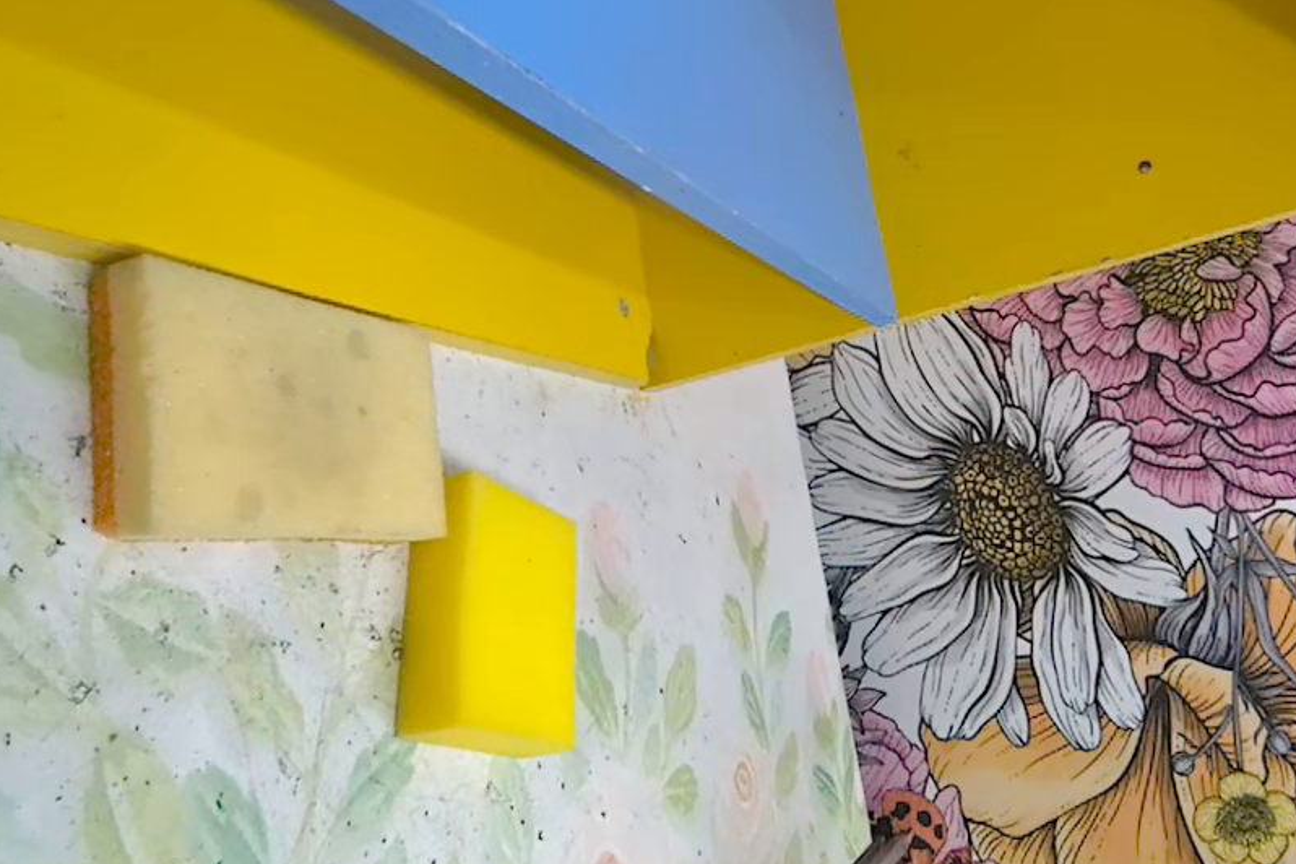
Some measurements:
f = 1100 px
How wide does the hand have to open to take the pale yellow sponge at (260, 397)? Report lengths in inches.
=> 2.7 inches
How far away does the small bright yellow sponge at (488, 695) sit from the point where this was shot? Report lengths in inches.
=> 14.7 inches
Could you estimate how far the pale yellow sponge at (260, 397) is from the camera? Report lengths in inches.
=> 12.4 inches
